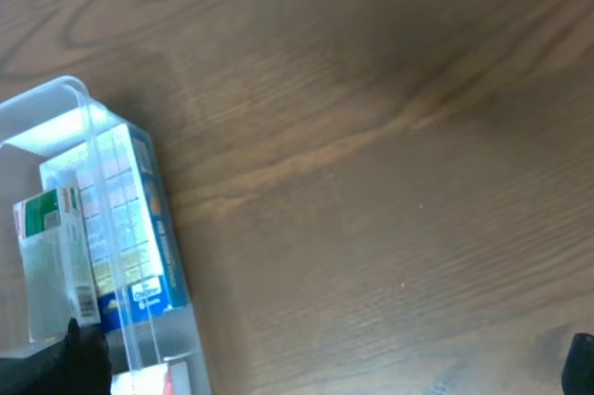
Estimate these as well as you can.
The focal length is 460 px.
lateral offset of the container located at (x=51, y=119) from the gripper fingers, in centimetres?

Maybe 24.1 cm to the left.

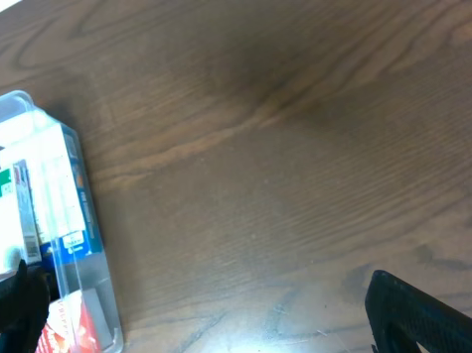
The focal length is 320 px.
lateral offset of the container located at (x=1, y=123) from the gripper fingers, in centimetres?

Maybe 24.9 cm to the left.

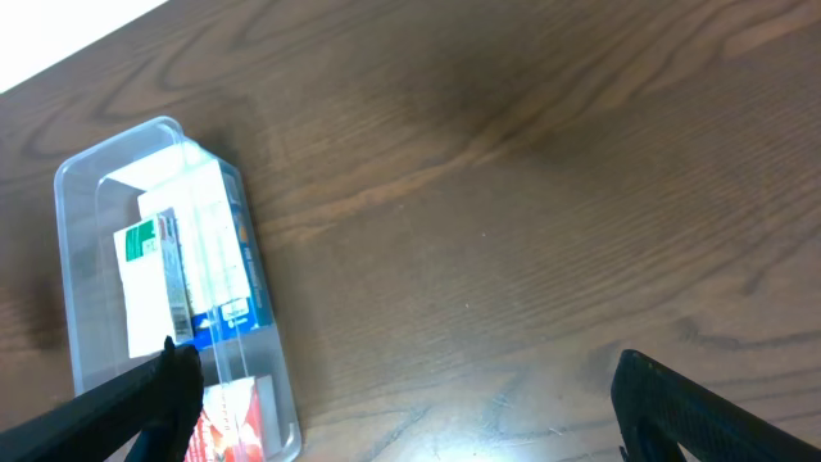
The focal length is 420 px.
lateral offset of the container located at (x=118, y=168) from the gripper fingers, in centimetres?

Maybe 27.1 cm to the left.

